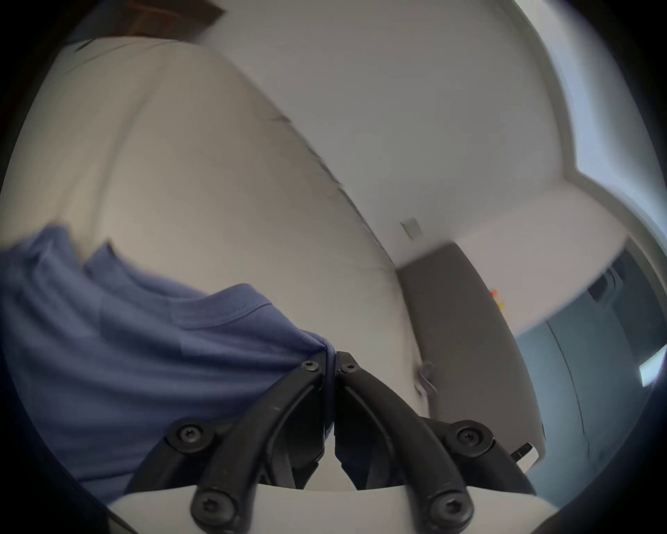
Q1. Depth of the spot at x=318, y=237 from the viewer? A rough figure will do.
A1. about 59 cm

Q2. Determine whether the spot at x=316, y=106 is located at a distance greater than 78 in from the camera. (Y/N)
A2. N

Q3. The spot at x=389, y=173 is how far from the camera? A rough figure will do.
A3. about 106 cm

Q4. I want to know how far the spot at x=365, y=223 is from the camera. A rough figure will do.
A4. about 127 cm

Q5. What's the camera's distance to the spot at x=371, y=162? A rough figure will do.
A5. about 103 cm

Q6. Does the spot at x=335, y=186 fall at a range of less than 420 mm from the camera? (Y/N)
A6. N

